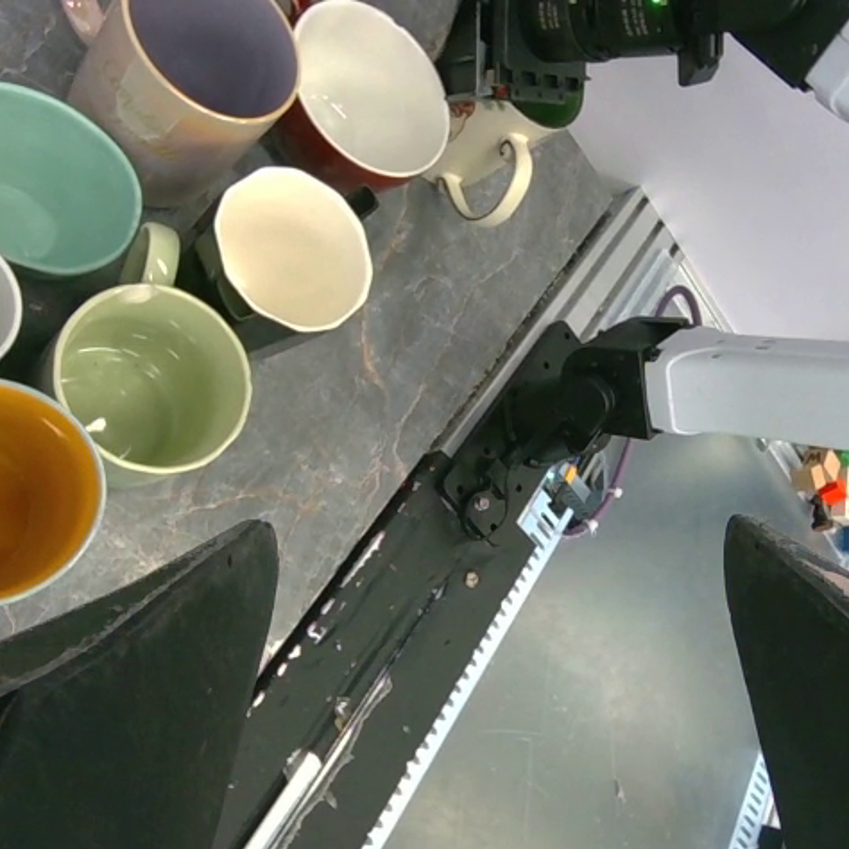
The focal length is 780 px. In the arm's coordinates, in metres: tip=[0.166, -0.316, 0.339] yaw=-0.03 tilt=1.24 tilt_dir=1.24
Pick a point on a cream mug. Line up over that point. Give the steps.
Cream mug: at (502, 129)
Spot straight below the gripper: (82, 591)
Error right in the image ≈ 0.205 m
Error up in the image ≈ 0.308 m
Image right, in the arm's axes = (cos(yaw), sin(yaw)) = (cos(-0.03), sin(-0.03)) = (1.000, -0.030)
Image up, in the arm's axes = (-sin(yaw), cos(yaw)) = (0.030, 1.000)
Move = error right × image right + error up × image up = 0.205 × (1.000, -0.030) + 0.308 × (0.030, 1.000) = (0.214, 0.302) m
New position = tip + move = (0.166, -0.316) + (0.214, 0.302) = (0.380, -0.014) m
Length of the move = √(0.214² + 0.302²) = 0.370 m
Lined up to begin with (within 0.02 m)? 0.370 ≥ 0.02, so no
